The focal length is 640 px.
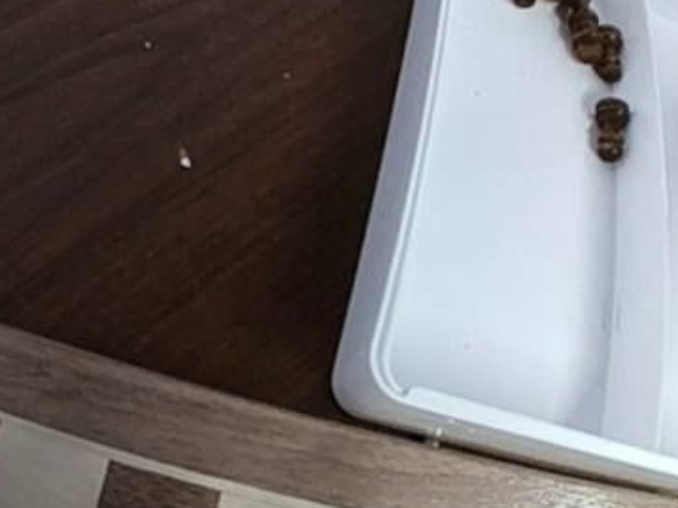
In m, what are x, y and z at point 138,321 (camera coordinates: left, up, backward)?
(0.062, -0.021, -0.190)

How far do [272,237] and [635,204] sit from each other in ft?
0.492

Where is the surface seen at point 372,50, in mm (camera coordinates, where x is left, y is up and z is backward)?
(-15, 84, -256)

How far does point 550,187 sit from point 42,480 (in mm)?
211

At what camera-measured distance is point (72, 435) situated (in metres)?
0.151

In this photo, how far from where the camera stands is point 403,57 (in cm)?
25.9

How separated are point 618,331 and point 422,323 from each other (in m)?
0.083

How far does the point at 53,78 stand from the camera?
21.2 centimetres

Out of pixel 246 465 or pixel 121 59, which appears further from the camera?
pixel 121 59

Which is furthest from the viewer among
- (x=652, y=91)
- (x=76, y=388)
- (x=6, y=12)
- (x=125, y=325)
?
(x=652, y=91)

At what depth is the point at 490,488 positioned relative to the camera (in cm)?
17.7

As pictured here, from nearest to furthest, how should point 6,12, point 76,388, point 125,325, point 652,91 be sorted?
point 76,388 → point 125,325 → point 6,12 → point 652,91

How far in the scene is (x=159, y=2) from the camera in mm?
237

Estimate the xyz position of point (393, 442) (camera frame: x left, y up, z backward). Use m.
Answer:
(-0.016, -0.053, -0.174)

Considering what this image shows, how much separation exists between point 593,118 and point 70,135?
0.221 metres

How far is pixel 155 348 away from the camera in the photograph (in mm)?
189

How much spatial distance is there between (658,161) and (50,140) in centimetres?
23.4

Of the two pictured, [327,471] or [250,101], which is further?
[250,101]

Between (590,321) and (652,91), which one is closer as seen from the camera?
(590,321)

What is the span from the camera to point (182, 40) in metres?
0.233

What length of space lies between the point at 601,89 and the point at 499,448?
18.4cm

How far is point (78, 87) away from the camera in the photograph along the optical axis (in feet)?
0.701

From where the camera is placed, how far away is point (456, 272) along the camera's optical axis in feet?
0.730
